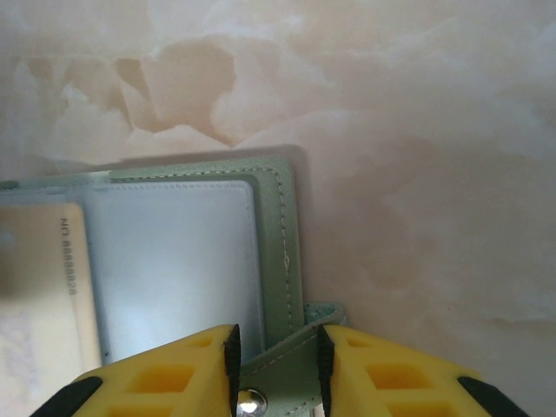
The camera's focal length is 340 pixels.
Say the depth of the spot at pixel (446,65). 0.077m
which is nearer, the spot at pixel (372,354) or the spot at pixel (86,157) The spot at pixel (372,354)
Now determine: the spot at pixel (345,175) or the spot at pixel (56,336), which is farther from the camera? The spot at pixel (56,336)
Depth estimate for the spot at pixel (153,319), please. 0.107m
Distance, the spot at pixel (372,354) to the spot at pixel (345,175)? 0.043m
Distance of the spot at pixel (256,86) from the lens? 0.091m
